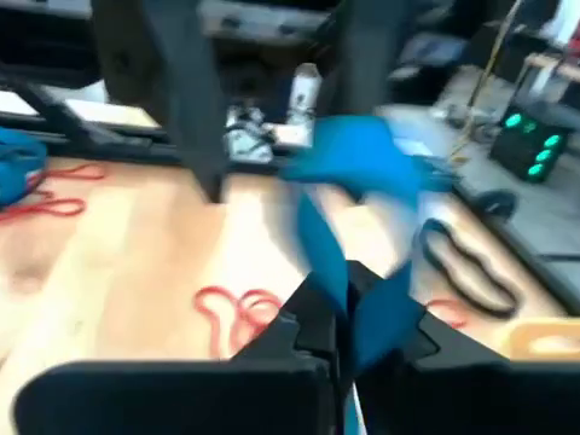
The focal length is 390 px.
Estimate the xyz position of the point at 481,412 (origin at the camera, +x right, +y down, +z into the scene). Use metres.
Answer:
(0.019, 0.019, 0.038)

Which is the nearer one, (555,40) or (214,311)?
(214,311)

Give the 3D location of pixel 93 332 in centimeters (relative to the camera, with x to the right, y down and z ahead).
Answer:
(-13.8, 8.1, 27.7)

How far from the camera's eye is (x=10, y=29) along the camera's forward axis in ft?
0.444

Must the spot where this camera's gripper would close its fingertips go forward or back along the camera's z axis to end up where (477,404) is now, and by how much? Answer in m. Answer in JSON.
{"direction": "back", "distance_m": 0.071}

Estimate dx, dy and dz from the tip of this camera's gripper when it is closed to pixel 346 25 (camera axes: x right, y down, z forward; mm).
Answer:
(5, -78, 13)

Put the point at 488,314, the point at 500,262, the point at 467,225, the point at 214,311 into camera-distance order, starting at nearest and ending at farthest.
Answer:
the point at 214,311, the point at 488,314, the point at 500,262, the point at 467,225

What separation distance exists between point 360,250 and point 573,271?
2221 millimetres

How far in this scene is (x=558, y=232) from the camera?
2446mm

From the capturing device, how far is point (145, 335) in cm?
28.3

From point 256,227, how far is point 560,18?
417.4 cm

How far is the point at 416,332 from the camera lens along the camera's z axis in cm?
6.5

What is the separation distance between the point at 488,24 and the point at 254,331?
247 mm

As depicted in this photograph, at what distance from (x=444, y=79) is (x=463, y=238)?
0.349 metres

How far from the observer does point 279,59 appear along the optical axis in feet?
0.531

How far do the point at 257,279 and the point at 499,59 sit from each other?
423.0 centimetres

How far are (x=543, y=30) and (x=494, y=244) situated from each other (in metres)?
3.925

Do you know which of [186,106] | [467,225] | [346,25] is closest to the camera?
[186,106]

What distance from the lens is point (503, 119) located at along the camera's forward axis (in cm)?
328.6

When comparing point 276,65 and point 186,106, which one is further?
point 276,65

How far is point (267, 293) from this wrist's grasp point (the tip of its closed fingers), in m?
0.238

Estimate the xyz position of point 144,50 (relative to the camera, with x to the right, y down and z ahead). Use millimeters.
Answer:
(-47, -54, 126)

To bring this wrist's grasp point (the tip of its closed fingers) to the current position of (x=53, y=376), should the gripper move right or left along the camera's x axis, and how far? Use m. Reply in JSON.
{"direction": "left", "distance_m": 0.033}

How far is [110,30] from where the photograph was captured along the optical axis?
121 mm

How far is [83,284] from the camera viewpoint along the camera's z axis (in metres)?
0.312

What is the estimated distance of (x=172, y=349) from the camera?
0.277m

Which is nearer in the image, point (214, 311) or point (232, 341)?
point (232, 341)
